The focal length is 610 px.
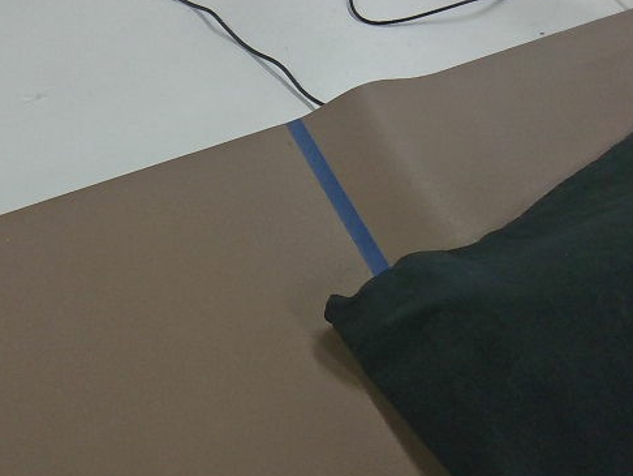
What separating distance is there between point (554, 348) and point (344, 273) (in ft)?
0.36

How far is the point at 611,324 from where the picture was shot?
303 mm

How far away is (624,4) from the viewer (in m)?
0.63

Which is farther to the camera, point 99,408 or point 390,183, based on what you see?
point 390,183

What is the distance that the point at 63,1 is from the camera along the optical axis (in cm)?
58.8

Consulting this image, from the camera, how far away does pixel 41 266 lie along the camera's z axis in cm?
32.1

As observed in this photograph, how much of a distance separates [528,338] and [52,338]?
23.3 centimetres

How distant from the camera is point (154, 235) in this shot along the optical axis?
1.095ft

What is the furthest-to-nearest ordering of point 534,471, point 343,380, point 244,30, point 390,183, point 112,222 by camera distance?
point 244,30 > point 390,183 > point 112,222 > point 343,380 > point 534,471

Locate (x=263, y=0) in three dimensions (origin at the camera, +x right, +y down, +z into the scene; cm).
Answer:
(-5.3, -23.6, 60.2)

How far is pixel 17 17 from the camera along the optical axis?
572 mm

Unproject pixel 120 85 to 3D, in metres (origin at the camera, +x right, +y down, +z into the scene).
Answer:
(-0.175, -0.136, 0.533)

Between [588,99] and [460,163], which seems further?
[588,99]

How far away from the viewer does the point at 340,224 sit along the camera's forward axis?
1.130 feet

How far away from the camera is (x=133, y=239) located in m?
0.33

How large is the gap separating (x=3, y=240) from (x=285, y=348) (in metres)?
0.17

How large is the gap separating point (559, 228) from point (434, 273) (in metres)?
0.09

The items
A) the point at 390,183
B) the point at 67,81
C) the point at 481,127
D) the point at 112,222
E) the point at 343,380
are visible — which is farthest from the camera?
the point at 67,81

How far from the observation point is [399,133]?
14.89 inches

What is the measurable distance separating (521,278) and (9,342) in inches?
10.13

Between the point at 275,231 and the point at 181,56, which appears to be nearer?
the point at 275,231

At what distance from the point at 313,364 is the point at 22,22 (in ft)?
1.55

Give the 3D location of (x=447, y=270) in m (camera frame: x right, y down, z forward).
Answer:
(0.063, 0.016, 0.299)
